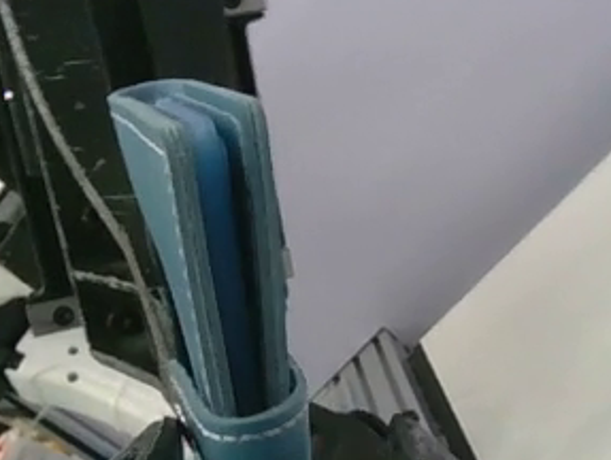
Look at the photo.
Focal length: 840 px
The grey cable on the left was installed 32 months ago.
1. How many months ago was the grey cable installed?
32 months
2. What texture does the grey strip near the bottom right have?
Long parallel ridges
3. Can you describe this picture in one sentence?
A blue folded, wallet-like case with pale stitching stands upright in front of dark equipment, a cable and plain pale surfaces.
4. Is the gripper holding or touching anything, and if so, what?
It seems to be holding a blue, wallet-like case by its lower end.
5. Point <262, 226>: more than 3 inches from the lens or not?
Yes
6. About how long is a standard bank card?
About 8.5 cm
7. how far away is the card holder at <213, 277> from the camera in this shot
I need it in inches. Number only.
4
